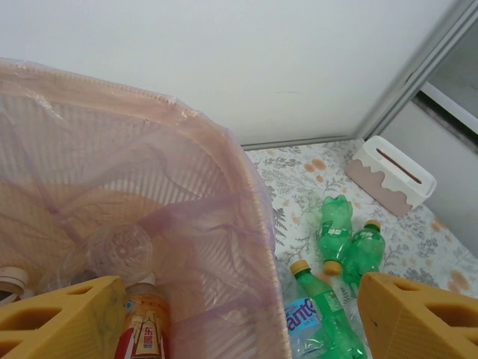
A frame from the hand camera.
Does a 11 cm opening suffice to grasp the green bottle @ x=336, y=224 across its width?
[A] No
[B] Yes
B

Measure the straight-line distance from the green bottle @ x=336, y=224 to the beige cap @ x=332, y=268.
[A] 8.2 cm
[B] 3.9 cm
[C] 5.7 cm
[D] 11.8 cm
A

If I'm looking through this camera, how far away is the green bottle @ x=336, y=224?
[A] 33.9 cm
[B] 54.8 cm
B

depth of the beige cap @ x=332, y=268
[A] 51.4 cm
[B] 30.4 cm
A

